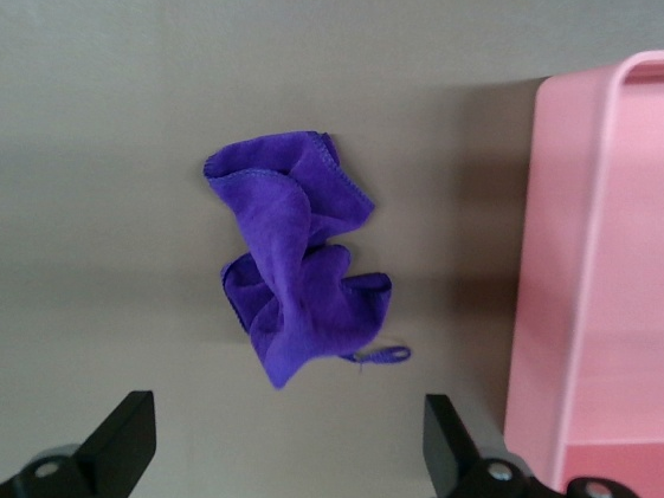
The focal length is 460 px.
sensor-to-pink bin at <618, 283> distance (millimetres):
343
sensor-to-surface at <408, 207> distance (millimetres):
326
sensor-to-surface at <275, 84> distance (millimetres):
296
